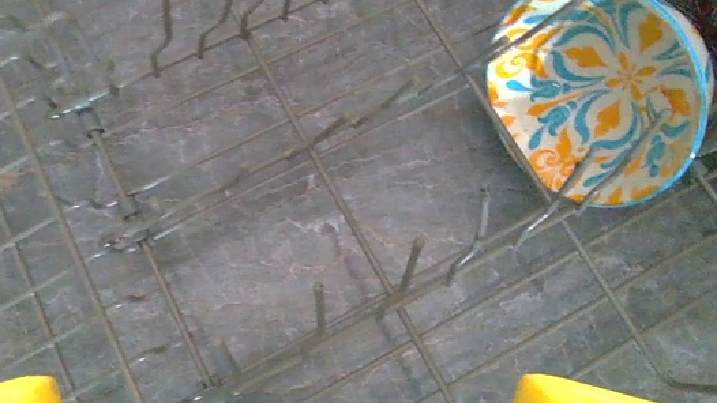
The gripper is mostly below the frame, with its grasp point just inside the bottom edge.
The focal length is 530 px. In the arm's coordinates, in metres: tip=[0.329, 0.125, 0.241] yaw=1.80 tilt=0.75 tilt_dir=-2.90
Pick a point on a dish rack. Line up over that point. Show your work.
Dish rack: pixel (171, 15)
Where the gripper would land: (291, 373)
Error right in the image ≈ -0.085 m
Error up in the image ≈ 0.240 m
Image right, in the arm's axes = (cos(yaw), sin(yaw)) = (cos(1.80), sin(1.80)) = (-0.227, 0.974)
Image up, in the arm's axes = (-sin(yaw), cos(yaw)) = (-0.974, -0.227)
Move = error right × image right + error up × image up = -0.085 × (-0.227, 0.974) + 0.240 × (-0.974, -0.227) = (-0.214, -0.137) m
Target = tip + move = (0.329, 0.125) + (-0.214, -0.137) = (0.115, -0.012) m
Distance to move = √((-0.214)² + (-0.137)²) = 0.254 m
Lined up before the move (within 0.02 m)? 0.254 ≥ 0.02, so no
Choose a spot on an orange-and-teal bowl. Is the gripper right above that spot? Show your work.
Orange-and-teal bowl: pixel (601, 89)
Where the gripper would land: (291, 373)
Error right in the image ≈ 0.179 m
Error up in the image ≈ 0.157 m
Image right, in the arm's axes = (cos(yaw), sin(yaw)) = (cos(1.80), sin(1.80)) = (-0.227, 0.974)
Image up, in the arm's axes = (-sin(yaw), cos(yaw)) = (-0.974, -0.227)
Move = error right × image right + error up × image up = 0.179 × (-0.227, 0.974) + 0.157 × (-0.974, -0.227) = (-0.194, 0.139) m
Target = tip + move = (0.329, 0.125) + (-0.194, 0.139) = (0.135, 0.264) m
Distance to move = √((-0.194)² + 0.139²) = 0.239 m
Lined up (within 0.02 m)? 0.239 ≥ 0.02, so no
